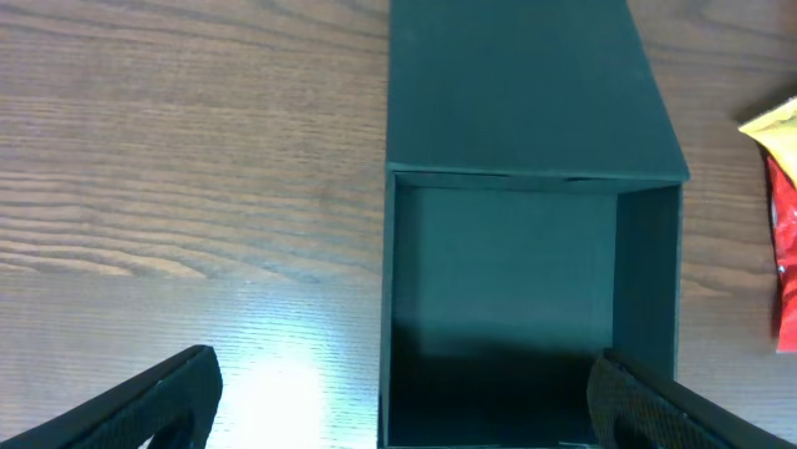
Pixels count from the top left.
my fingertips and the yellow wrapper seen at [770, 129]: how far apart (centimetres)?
38.2cm.
